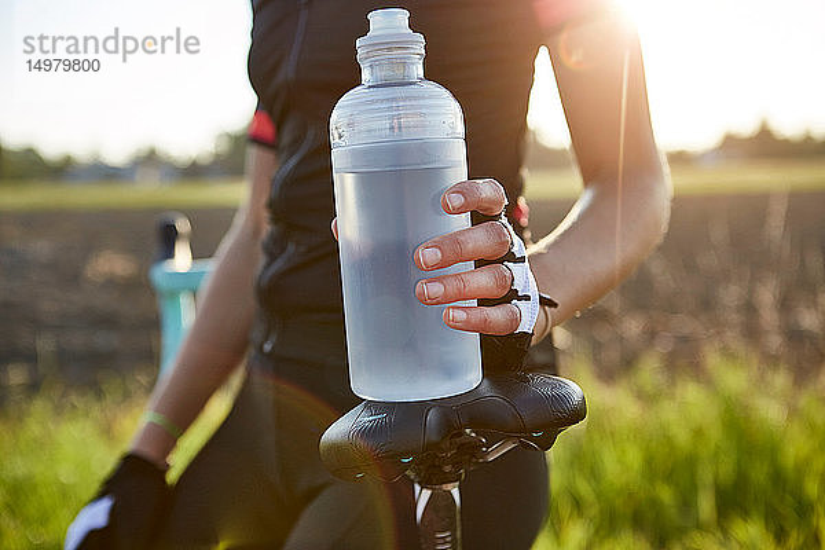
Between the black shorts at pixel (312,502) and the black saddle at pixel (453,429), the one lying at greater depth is the black shorts.
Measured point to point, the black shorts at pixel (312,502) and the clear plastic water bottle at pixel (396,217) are 28.8 centimeters apart.
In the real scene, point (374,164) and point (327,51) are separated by 22.1 centimeters, point to point.
